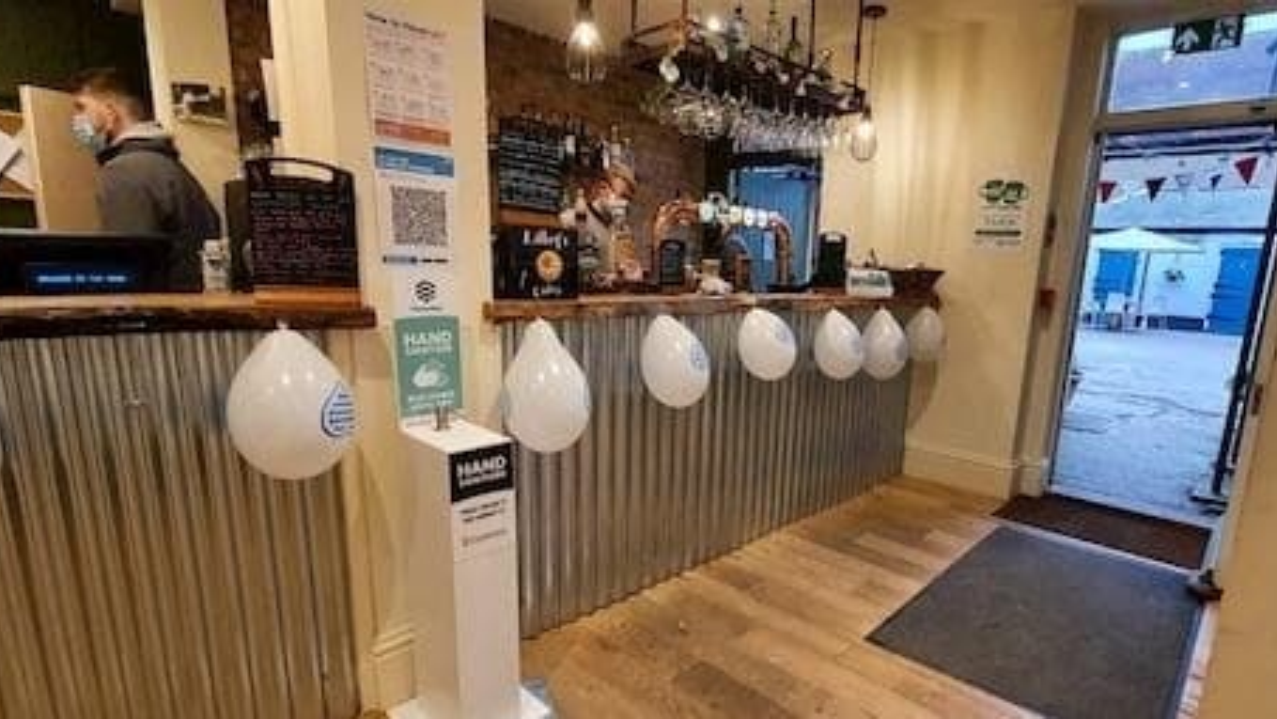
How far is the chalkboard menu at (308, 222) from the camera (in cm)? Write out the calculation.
Opposite edges: (301, 157), (301, 287)
Real span ≈ 28.3 cm
Apparent span = 287 - 157 = 130 px
Focal length ≈ 680 px
Distance = focal length × real span / apparent span = 680 × 28.3 / 130 = 148.0 cm
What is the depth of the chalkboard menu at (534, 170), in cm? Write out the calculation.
Opposite edges: (529, 118), (529, 210)
Real span ≈ 26.3 cm
Apparent span = 210 - 118 = 92 px
Distance = focal length × real span / apparent span = 680 × 26.3 / 92 = 194.4 cm
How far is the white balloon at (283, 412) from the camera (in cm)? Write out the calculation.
Opposite edges: (286, 325), (286, 481)
Real span ≈ 30.6 cm
Apparent span = 481 - 325 = 156 px
Distance = focal length × real span / apparent span = 680 × 30.6 / 156 = 133.4 cm
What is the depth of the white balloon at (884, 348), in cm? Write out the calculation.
Opposite edges: (884, 307), (881, 380)
Real span ≈ 32.5 cm
Apparent span = √((884 - 881)² + (380 - 307)²) = 73 px
Distance = focal length × real span / apparent span = 680 × 32.5 / 73 = 302.7 cm
